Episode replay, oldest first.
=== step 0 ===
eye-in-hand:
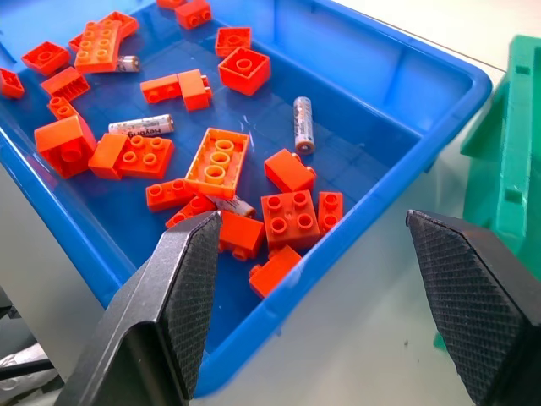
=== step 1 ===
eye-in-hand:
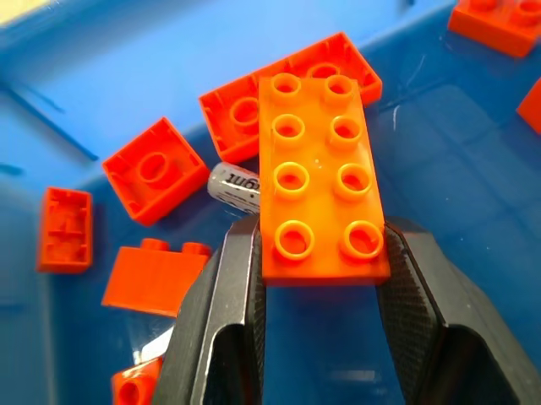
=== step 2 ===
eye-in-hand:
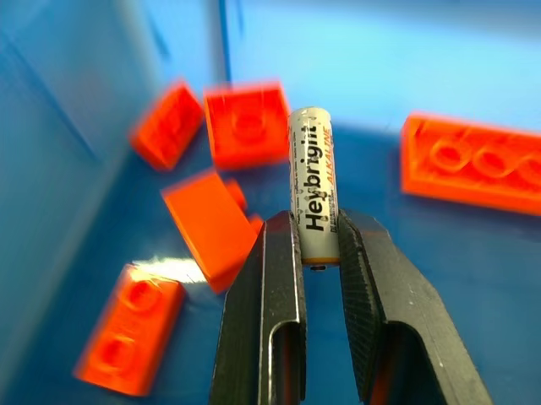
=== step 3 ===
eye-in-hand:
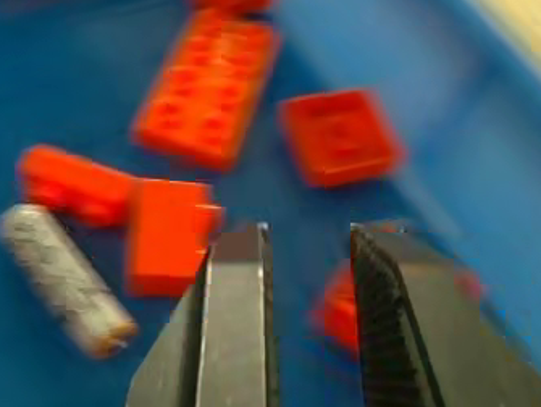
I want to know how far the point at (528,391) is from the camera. about 65 millimeters
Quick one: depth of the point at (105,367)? about 166 millimeters
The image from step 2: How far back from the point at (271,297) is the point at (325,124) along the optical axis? about 50 millimeters
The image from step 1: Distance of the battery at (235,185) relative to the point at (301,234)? about 45 millimeters
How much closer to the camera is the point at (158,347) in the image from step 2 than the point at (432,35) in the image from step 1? 38 millimeters
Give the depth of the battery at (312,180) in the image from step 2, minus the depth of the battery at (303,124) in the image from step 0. -143 millimeters
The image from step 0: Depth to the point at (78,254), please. about 154 millimeters
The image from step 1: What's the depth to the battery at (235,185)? about 117 millimeters
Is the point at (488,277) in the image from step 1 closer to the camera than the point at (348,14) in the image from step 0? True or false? true
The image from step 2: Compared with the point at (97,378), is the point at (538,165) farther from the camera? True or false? true
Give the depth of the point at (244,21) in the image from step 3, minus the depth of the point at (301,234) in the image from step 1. 163 millimeters
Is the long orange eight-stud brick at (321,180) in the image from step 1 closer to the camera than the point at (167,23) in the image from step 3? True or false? true
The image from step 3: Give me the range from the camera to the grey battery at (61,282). about 166 millimeters
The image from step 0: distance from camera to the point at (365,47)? about 237 millimeters
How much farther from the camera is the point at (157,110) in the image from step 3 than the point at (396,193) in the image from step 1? 91 millimeters
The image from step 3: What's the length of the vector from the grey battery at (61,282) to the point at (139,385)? about 109 millimeters
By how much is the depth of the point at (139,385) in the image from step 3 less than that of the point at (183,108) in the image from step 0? 204 millimeters
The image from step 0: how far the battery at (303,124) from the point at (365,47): about 70 millimeters
